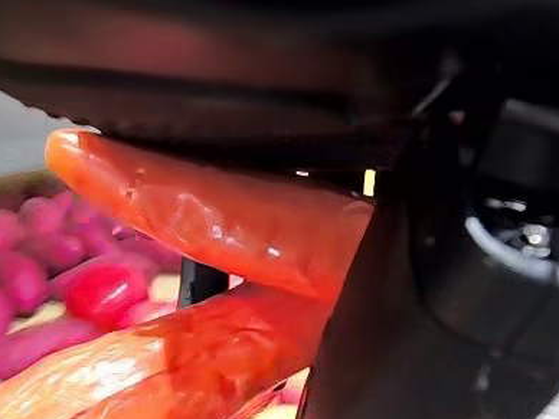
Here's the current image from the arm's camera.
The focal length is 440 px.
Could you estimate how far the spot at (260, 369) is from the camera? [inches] 3.2 in.
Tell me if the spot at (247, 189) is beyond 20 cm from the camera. Nope.
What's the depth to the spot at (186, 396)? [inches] 2.9 in.
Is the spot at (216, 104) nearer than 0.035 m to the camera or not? Nope.
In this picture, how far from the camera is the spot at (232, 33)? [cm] 5.7 cm.
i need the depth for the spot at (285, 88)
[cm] 6.2 cm.
